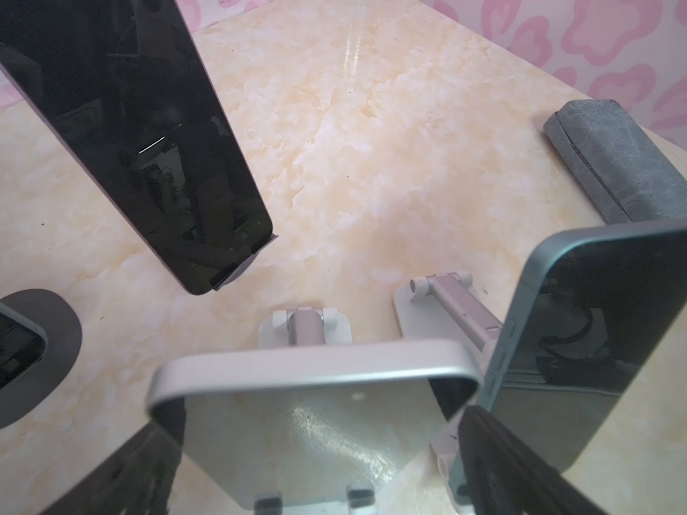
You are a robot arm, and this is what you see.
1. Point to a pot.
Not in frame.
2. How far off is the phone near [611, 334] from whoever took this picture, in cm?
~11.7 centimetres.
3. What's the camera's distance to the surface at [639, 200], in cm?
~26.8 centimetres.
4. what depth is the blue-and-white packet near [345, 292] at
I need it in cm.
Not in this picture.
